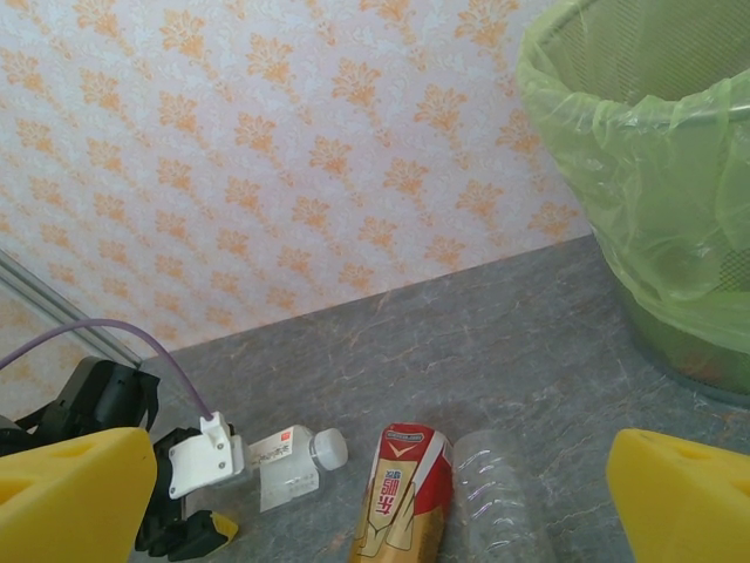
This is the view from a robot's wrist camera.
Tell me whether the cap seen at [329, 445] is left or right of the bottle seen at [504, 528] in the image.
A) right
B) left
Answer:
B
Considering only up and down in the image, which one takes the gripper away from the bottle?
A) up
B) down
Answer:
A
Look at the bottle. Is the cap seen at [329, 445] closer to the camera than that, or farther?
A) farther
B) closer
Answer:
A
